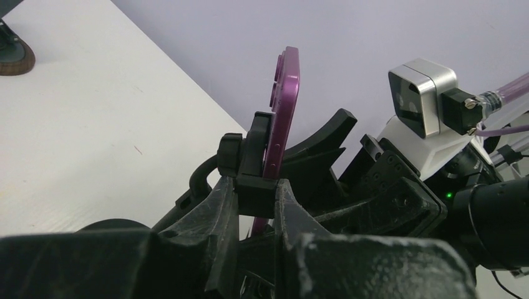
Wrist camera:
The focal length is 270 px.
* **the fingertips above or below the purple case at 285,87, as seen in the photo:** below
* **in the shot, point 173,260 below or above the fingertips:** below
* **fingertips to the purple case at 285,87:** 0.06 m
